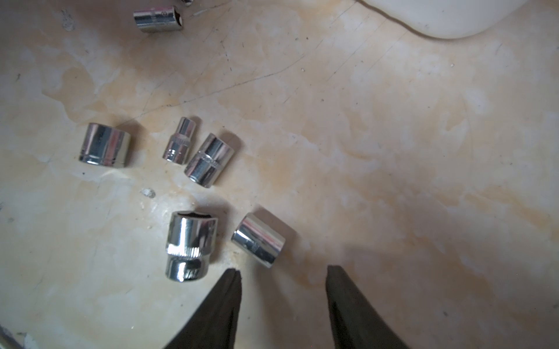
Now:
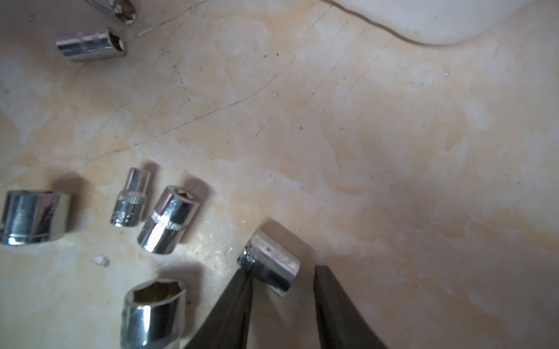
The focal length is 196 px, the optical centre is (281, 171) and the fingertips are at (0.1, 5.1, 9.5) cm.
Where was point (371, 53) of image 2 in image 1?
[387, 43]
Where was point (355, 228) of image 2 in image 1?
[362, 188]
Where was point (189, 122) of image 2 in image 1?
[229, 88]
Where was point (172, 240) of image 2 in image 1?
[211, 176]
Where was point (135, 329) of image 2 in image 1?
[179, 235]
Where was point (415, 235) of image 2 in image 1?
[414, 199]
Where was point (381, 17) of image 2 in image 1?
[397, 13]
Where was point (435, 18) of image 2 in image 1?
[442, 13]
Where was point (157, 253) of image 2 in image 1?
[199, 185]
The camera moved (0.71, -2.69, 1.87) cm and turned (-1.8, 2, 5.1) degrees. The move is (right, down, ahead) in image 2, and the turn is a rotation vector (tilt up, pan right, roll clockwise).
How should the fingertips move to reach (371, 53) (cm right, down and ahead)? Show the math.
In image 1: (387, 43)
Lens distortion: small
Corrected for the turn = (387, 43) rotated by (1.8, -2, -5.1) degrees = (369, 28)
Shift in y = 28 − 53 = -25 px
Pixels from centre = 28 − 171 = -143 px
Depth = (focal length × move down − pixels from centre × move ahead) ÷ shift = (196 × (-2.69) − (-143) × 1.87) ÷ (-25) = (-527.24 − (-267.41)) ÷ (-25) = -259.83 ÷ (-25) = 10.4 cm
Right of the camera ≈ 4.8 cm
Down from the camera ≈ -5.9 cm
Offset = (right, down, depth) − fingertips = (4.8, -5.9, 10.4) − (0.1, 5.1, 9.5) = (4.7, -11.0, 0.9) cm
Between the fingers? no
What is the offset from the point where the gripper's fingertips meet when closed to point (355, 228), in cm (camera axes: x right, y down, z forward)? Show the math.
In image 1: (362, 188)
Lens distortion: small
Corrected for the turn = (362, 188) rotated by (1.8, -2, -5.1) degrees = (355, 175)
Shift in y = 175 − 228 = -53 px
Pixels from centre = 175 − 171 = 4 px
Depth = (focal length × move down − pixels from centre × move ahead) ÷ shift = (196 × (-2.69) − 4 × 1.87) ÷ (-53) = (-527.24 − 7.48) ÷ (-53) = -534.72 ÷ (-53) = 10.1 cm
Right of the camera = (x − centre x) × depth ÷ focal length = (355 − 281) × 10.1 ÷ 196 = 3.8 cm
Down from the camera = (y − centre y) × depth ÷ focal length = (228 − 171) × 10.1 ÷ 196 = 2.9 cm
Offset = (right, down, depth) − fingertips = (3.8, 2.9, 10.1) − (0.1, 5.1, 9.5) = (3.7, -2.2, 0.6) cm
Between the fingers? no
